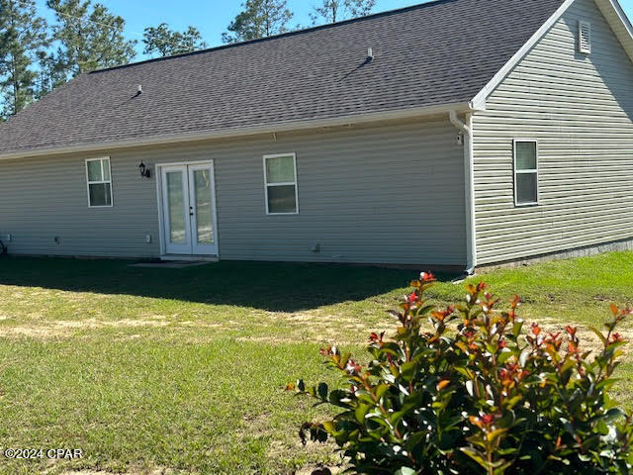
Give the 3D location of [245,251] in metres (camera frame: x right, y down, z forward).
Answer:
(-1.40, 0.28, 14.46)

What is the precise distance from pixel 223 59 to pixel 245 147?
198 inches

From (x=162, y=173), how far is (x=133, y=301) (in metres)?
5.59

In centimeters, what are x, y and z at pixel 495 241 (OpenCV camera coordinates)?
(294, 7, 1198)

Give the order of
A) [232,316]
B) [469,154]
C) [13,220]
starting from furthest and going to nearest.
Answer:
[13,220], [469,154], [232,316]

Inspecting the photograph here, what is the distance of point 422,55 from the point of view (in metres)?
13.3

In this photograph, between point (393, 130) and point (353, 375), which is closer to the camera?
point (353, 375)

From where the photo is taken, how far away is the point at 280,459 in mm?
4215

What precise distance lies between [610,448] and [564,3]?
12180mm

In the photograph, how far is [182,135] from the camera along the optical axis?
1428 centimetres

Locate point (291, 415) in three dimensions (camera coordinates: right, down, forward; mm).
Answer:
(-170, 1199, 4918)

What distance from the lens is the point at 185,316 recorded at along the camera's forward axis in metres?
9.16

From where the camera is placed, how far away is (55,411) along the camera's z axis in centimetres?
516

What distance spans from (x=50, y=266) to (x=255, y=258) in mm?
4778

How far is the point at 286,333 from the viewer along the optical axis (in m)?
7.86

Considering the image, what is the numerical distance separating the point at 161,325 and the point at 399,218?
507 centimetres

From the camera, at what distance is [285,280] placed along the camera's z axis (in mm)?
11875

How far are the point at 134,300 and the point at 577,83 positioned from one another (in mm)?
9323

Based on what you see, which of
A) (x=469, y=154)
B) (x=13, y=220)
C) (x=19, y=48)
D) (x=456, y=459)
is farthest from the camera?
(x=19, y=48)

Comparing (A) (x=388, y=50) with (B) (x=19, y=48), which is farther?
(B) (x=19, y=48)

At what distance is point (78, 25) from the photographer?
4325 cm

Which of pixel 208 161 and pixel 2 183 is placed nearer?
pixel 208 161

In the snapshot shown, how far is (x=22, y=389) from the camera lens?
5746 mm
